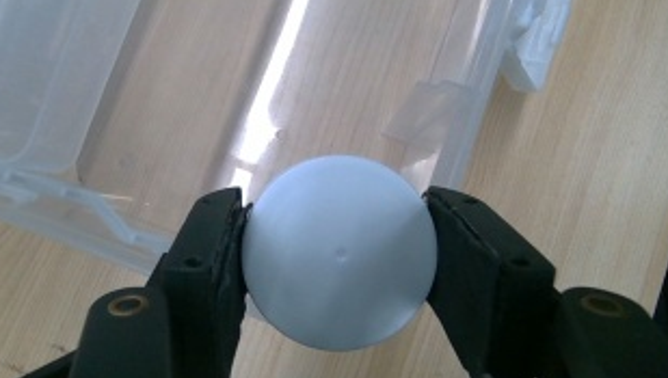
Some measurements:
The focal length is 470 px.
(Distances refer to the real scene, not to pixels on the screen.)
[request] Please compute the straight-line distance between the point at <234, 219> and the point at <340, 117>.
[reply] Close to 183 millimetres.
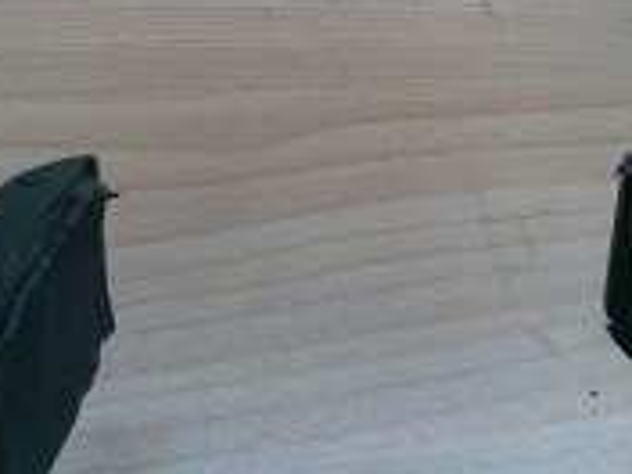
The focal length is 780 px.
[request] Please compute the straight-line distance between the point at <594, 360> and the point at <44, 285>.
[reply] Close to 124 millimetres.
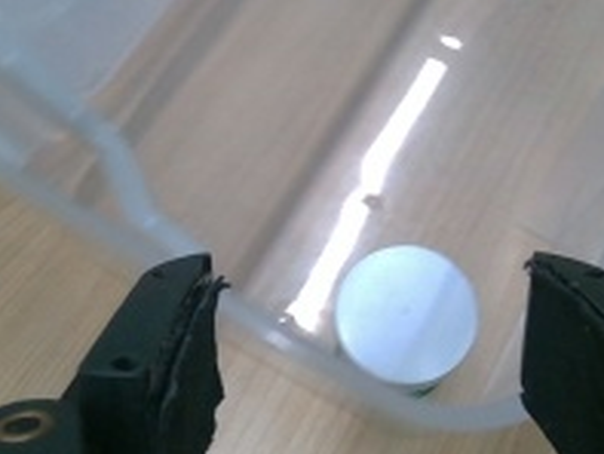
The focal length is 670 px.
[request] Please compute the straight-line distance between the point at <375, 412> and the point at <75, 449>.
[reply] Close to 178 millimetres.
